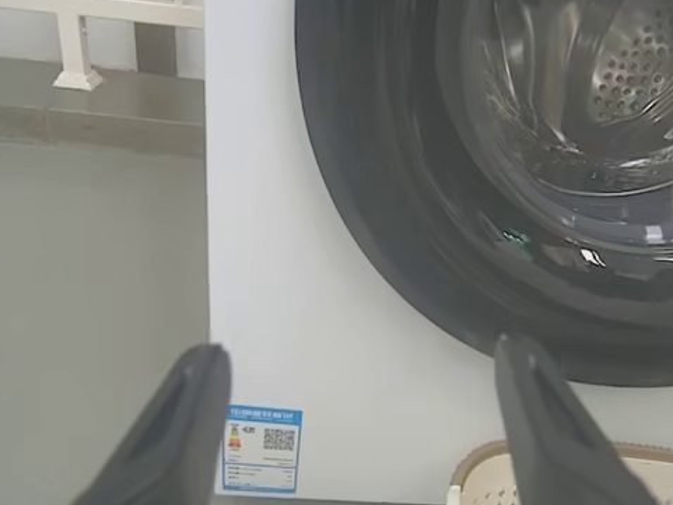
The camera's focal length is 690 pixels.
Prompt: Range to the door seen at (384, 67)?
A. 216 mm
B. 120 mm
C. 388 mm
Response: C. 388 mm

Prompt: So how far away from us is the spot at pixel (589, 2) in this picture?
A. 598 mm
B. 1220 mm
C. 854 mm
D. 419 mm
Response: D. 419 mm

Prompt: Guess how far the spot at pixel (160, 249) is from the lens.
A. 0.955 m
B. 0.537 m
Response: A. 0.955 m

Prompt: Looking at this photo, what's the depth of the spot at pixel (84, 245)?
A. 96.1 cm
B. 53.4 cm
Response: A. 96.1 cm

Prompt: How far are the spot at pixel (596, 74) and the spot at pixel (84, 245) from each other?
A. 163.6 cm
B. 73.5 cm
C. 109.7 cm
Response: B. 73.5 cm

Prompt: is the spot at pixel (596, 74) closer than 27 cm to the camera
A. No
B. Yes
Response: A. No

